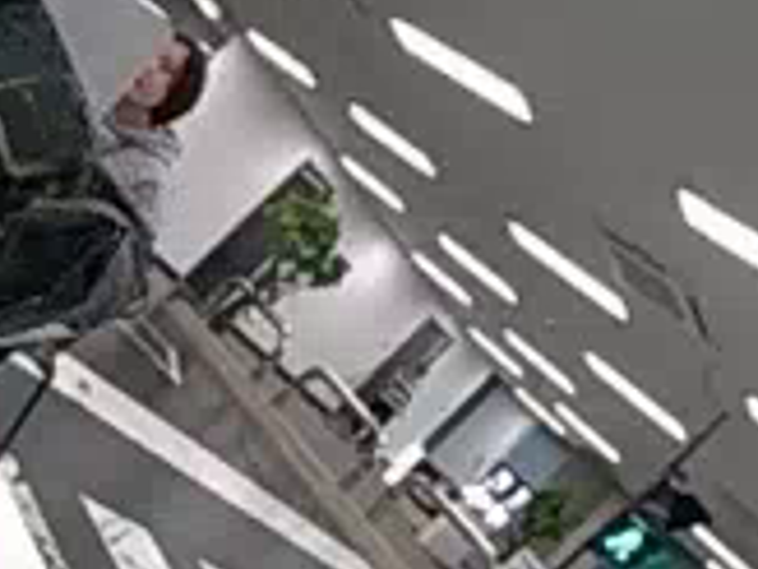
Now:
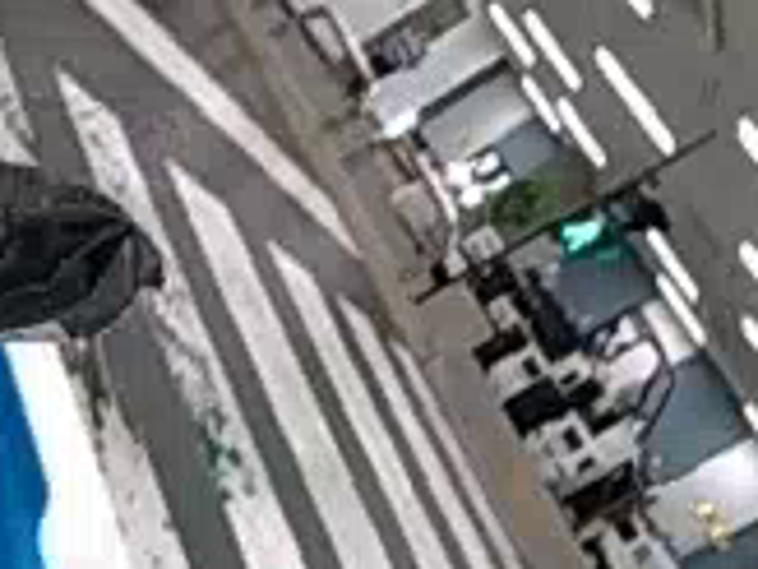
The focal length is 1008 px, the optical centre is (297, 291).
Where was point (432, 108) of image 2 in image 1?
[435, 437]
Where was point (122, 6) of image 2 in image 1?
[128, 409]
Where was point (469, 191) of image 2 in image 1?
[492, 513]
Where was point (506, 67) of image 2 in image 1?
[497, 382]
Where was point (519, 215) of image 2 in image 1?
[551, 529]
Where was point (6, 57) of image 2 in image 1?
[35, 499]
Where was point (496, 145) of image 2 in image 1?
[506, 460]
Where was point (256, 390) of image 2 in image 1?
out of view
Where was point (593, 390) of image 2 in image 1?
out of view
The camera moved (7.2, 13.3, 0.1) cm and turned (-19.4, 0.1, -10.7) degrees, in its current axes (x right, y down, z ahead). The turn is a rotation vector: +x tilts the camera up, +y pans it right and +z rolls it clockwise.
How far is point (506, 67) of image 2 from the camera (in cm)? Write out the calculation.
Match in image 1: (497, 382)
Lens distortion: small
Corrected for the turn = (497, 382) rotated by (19.4, -0.1, 10.7) degrees = (511, 74)
Shift in y = 74 − 67 = 7 px, too small to triangulate
Depth by eye ≈ 830.0 cm
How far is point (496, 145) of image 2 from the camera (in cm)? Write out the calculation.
Match in image 1: (506, 460)
Lens distortion: small
Corrected for the turn = (506, 460) rotated by (19.4, -0.1, 10.7) degrees = (500, 153)
Shift in y = 153 − 145 = 8 px, too small to triangulate
Depth by eye ≈ 841.8 cm
